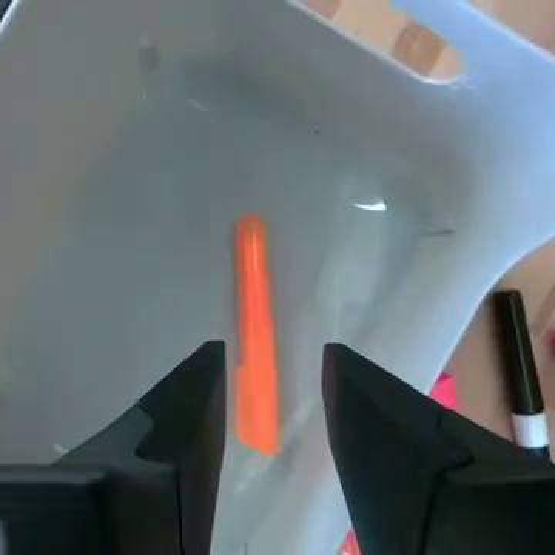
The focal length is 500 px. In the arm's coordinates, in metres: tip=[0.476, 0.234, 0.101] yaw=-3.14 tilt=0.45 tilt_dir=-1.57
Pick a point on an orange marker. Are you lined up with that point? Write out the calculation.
Orange marker: at (255, 347)
Going straight down, the gripper lands at: (267, 356)
Offset right in the picture ≈ -0.005 m
Offset up in the picture ≈ 0.003 m
Picture right, in the arm's axes = (cos(yaw), sin(yaw)) = (cos(-3.14), sin(-3.14)) = (-1.000, -0.002)
Picture up, in the arm's axes = (-sin(yaw), cos(yaw)) = (0.002, -1.000)
Move = offset right × picture right + offset up × picture up = -0.005 × (-1.000, -0.002) + 0.003 × (0.002, -1.000) = (0.005, -0.003) m
Goal = tip + move = (0.476, 0.234) + (0.005, -0.003) = (0.481, 0.231) m
Length of the move = √(0.005² + (-0.003)²) = 0.006 m
Lined up (within 0.02 m)? 0.006 < 0.02, so yes
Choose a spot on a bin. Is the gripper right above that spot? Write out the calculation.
Bin: at (82, 232)
Going straight down, the gripper lands at: (267, 356)
Offset right in the picture ≈ -0.066 m
Offset up in the picture ≈ 0.044 m
Picture right, in the arm's axes = (cos(yaw), sin(yaw)) = (cos(-3.14), sin(-3.14)) = (-1.000, -0.002)
Picture up, in the arm's axes = (-sin(yaw), cos(yaw)) = (0.002, -1.000)
Move = offset right × picture right + offset up × picture up = -0.066 × (-1.000, -0.002) + 0.044 × (0.002, -1.000) = (0.066, -0.044) m
Goal = tip + move = (0.476, 0.234) + (0.066, -0.044) = (0.542, 0.190) m
Length of the move = √(0.066² + (-0.044)²) = 0.079 m
Lined up (within 0.02 m)? 0.079 ≥ 0.02, so no
